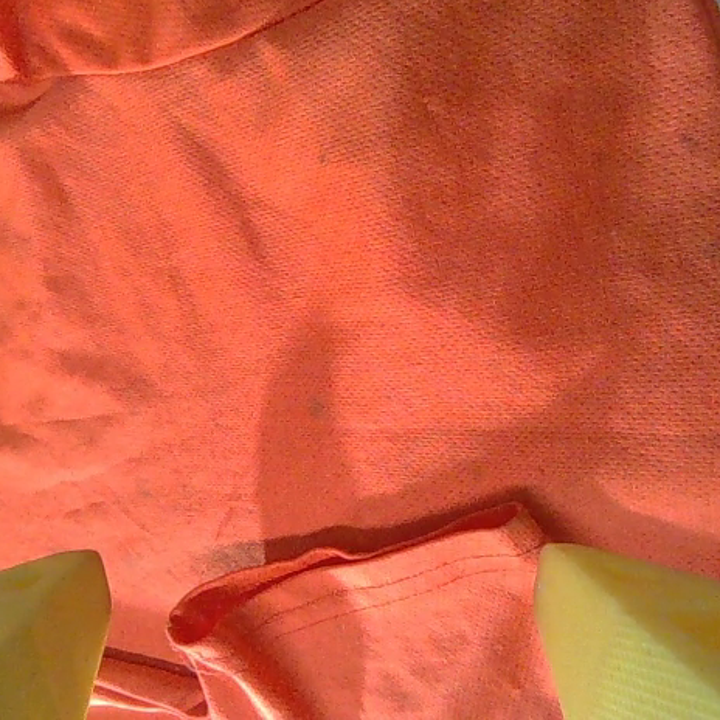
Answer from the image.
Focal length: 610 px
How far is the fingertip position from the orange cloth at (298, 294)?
99 mm
